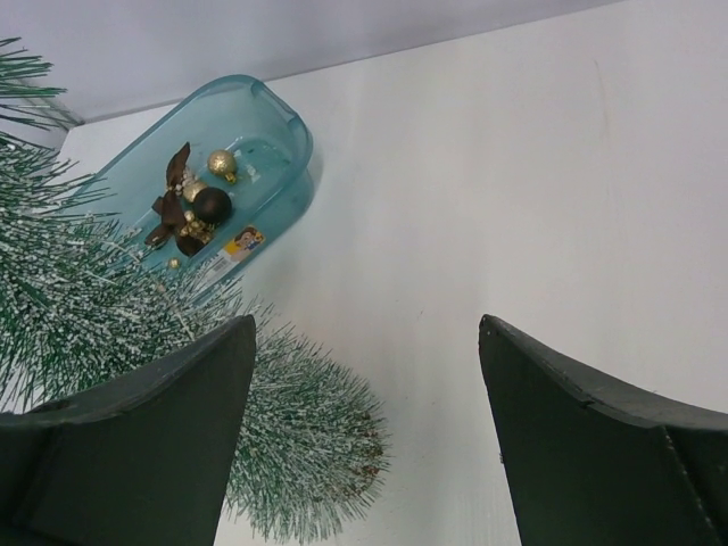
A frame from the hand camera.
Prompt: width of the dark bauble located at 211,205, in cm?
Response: Approx. 4.7 cm

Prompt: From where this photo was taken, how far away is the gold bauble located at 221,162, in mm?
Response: Approx. 593 mm

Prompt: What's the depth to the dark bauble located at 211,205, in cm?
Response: Approx. 55.1 cm

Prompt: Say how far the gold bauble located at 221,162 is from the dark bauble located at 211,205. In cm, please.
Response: Approx. 7.7 cm

